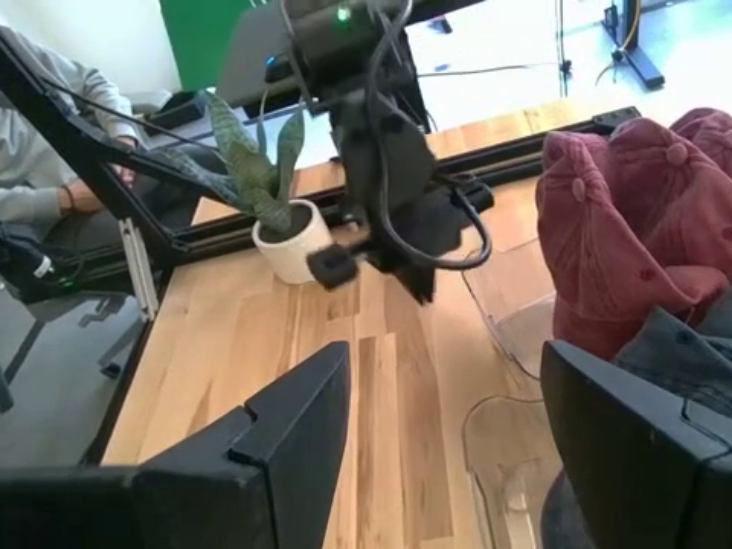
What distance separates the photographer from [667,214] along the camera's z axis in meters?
0.357

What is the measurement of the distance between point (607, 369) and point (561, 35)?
125.30 inches

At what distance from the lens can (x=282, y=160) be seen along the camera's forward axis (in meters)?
0.628

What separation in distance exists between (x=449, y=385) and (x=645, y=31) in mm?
3083

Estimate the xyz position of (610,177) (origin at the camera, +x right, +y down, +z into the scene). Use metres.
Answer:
(0.206, -0.082, 0.400)

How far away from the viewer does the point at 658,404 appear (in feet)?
0.234

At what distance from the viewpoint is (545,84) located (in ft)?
8.219

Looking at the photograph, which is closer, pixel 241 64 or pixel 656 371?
pixel 656 371

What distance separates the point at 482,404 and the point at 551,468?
0.297 ft

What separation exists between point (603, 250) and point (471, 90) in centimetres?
259.8

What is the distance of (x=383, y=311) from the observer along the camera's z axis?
2.062 feet

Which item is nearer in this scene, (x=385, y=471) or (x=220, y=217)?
(x=385, y=471)

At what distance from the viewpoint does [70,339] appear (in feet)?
8.077

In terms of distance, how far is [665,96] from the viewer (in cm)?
225.4

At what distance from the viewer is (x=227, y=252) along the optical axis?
2.735ft

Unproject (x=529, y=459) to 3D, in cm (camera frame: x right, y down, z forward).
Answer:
(15.1, 17.0, 44.2)

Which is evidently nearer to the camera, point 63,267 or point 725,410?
point 725,410

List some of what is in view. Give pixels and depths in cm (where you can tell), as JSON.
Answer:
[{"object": "seated person", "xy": [2, 107]}, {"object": "red hats", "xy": [673, 215], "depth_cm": 35.1}]
